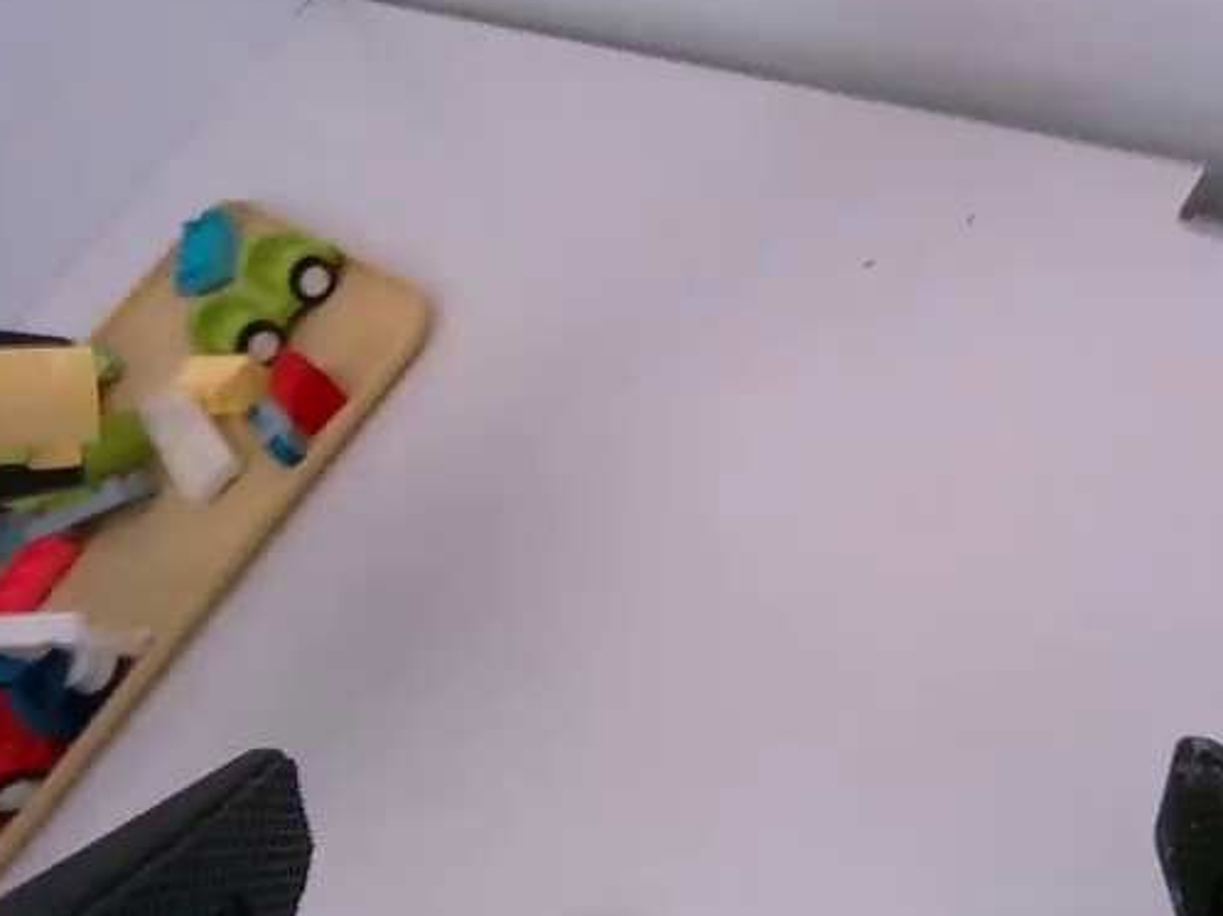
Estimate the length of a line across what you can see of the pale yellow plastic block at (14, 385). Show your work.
True size ≈ 2.0 cm
Opposite edges: (13, 350), (16, 446)
Size in pixels = sqrt((16 - 13)^2 + (446 - 350)^2) = 96 px
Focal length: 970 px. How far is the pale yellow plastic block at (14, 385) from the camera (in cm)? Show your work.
Distance = focal length * true size / size in pixels = 970 * 2.0 / 96 = 20.2 cm
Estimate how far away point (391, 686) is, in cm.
41.8
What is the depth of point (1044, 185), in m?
0.419
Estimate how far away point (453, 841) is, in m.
0.371
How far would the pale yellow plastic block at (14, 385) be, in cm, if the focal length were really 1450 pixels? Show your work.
Distance = focal length * true size / size in pixels = 1450 * 2.0 / 96 = 30.2 cm
